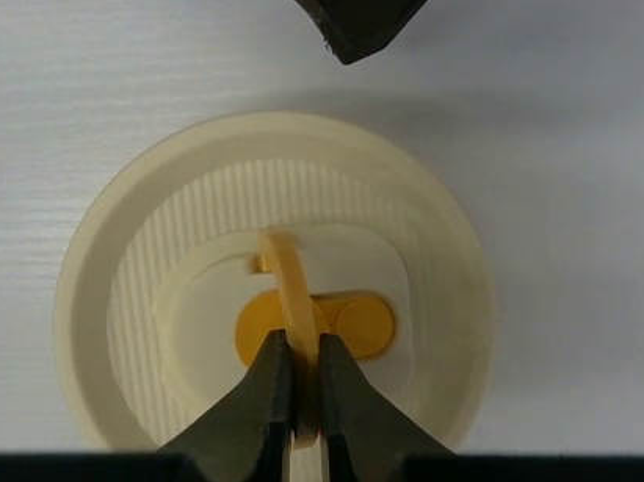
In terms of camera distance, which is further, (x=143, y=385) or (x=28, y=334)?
(x=28, y=334)

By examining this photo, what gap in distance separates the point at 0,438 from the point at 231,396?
17.4 cm

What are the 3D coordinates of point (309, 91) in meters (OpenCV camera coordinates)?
(-0.004, -0.051, 0.213)

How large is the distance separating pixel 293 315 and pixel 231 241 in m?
0.029

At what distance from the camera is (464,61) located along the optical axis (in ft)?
0.703

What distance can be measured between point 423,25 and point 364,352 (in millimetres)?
118

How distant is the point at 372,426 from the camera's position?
0.285ft

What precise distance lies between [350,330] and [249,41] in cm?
10.9

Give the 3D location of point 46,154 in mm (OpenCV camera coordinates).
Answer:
(-96, -30, 212)

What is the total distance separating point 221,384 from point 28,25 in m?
0.139

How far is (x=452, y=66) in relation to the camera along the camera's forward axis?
0.214 m

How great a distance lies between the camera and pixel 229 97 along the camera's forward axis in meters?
0.212

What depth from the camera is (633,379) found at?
236 mm

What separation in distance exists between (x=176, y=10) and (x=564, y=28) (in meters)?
0.133

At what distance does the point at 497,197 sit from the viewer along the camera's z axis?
0.222m

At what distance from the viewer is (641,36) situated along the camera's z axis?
0.216m

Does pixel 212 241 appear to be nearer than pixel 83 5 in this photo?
Yes

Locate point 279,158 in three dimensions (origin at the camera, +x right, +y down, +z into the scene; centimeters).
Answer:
(-1.1, -2.1, 16.0)

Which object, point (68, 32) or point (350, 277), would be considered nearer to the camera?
point (350, 277)

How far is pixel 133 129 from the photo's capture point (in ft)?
0.696

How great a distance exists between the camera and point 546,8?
21.3cm
